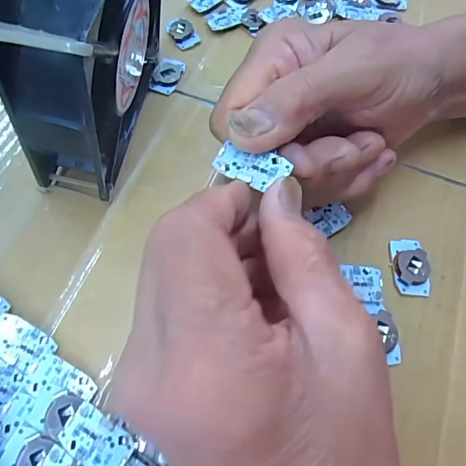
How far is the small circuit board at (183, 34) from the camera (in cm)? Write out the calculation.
Edges: (173, 20), (192, 48)
Real span ≈ 2.4 cm
Span in the image = √((192 − 173)² + (48 − 20)²) = 34 px
Focal length ≈ 430 px
Distance = focal length × real span ÷ span in the image = 430 × 2.4 ÷ 34 = 30.4 cm
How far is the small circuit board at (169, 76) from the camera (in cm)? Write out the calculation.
Edges: (174, 59), (159, 93)
Real span ≈ 2.5 cm
Span in the image = √((174 − 159)² + (93 − 59)²) = 37 px
Distance = focal length × real span ÷ span in the image = 430 × 2.5 ÷ 37 = 29.1 cm
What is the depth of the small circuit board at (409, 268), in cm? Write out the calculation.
Edges: (405, 238), (414, 296)
Real span ≈ 3.1 cm
Span in the image = √((414 − 405)² + (296 − 238)²) = 59 px
Distance = focal length × real span ÷ span in the image = 430 × 3.1 ÷ 59 = 22.6 cm
